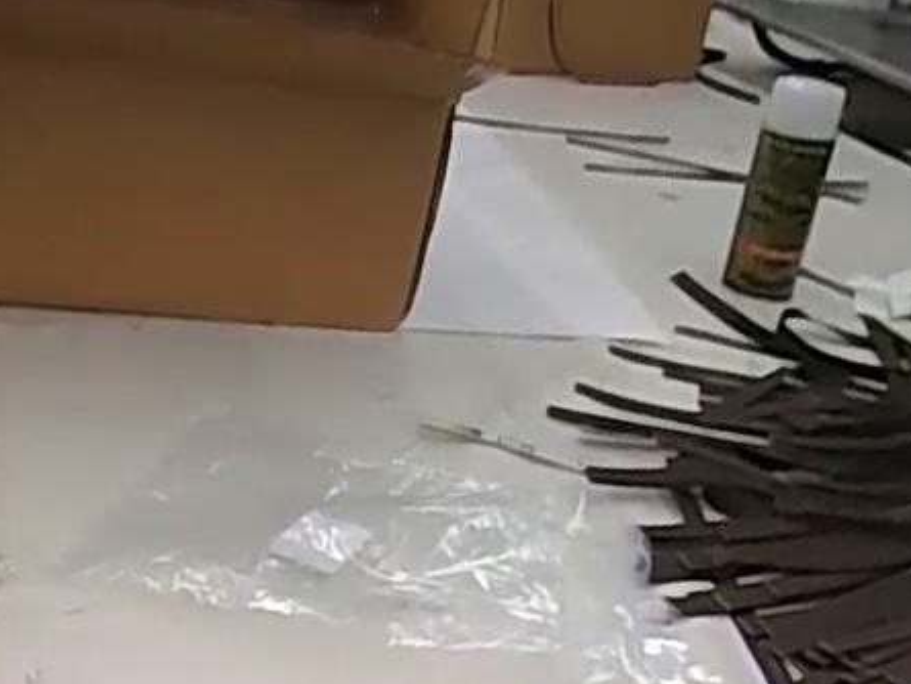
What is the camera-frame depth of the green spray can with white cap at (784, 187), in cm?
111.2
